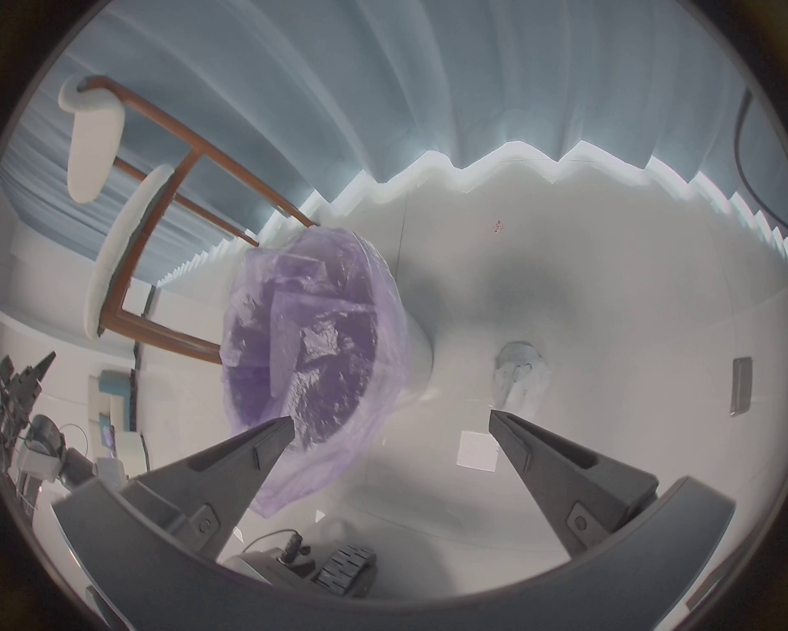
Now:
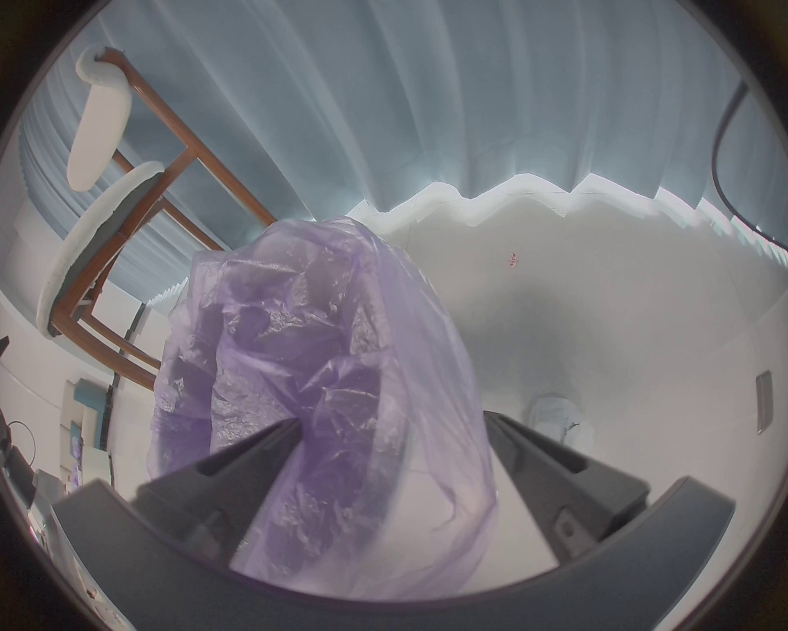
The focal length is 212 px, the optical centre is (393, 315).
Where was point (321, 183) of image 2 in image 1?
[322, 159]
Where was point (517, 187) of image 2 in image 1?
[508, 154]
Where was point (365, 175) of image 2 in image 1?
[362, 152]
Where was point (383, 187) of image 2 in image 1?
[379, 161]
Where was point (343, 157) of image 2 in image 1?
[340, 134]
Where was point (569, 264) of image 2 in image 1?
[549, 231]
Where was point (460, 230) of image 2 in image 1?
[453, 198]
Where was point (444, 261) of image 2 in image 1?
[437, 228]
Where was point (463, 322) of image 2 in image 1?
[452, 282]
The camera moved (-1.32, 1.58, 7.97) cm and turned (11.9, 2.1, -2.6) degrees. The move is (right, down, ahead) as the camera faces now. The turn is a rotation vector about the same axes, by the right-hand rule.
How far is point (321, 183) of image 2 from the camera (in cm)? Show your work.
In image 1: (322, 159)
Lens distortion: too large to triangulate
Estimated depth ≈ 50.2 cm
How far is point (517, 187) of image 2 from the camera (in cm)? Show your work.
In image 1: (508, 154)
Lens distortion: too large to triangulate
Estimated depth ≈ 46.4 cm
